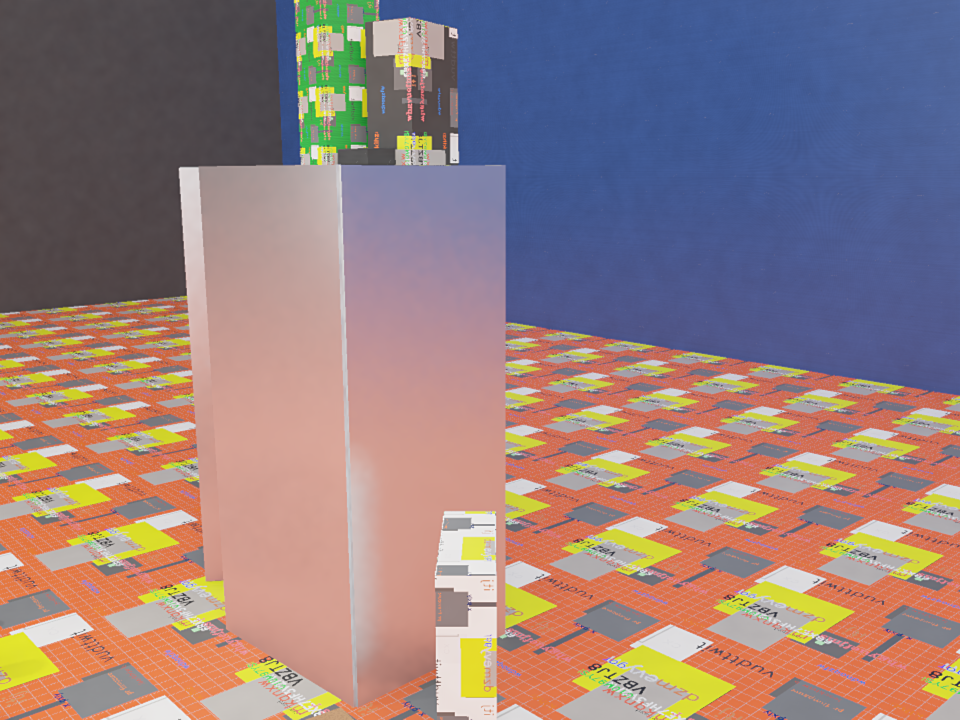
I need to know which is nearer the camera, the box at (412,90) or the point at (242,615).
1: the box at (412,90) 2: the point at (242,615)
1
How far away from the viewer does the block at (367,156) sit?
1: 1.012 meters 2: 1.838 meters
1
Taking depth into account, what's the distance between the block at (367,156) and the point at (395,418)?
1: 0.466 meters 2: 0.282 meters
2
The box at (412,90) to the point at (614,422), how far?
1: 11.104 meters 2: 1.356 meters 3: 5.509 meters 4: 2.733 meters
2
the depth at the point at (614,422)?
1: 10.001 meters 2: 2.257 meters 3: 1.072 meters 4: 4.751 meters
2
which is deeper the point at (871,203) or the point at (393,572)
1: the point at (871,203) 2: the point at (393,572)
1
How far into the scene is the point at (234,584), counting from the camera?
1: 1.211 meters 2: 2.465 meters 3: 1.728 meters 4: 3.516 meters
1
